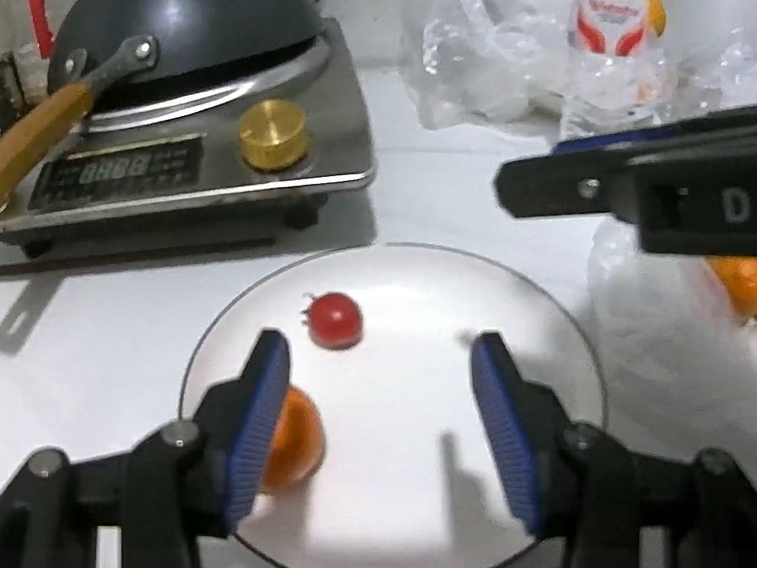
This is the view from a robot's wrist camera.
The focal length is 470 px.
(1) Which is at a greater distance from the camera, the induction cooker at pixel column 195, row 168 or the upturned black wok at pixel column 195, row 13?
Solution: the upturned black wok
(2) Give me the width of the small red tomato at pixel column 337, row 321, please. Use millimetres.
Solution: 27 millimetres
(3) How far back from the lens is the white plate at pixel column 418, row 539 (millimetres)?
Solution: 145 millimetres
(4) dist the induction cooker at pixel column 195, row 168 to the white plate at pixel column 418, row 539 (millimetres)?
Solution: 225 millimetres
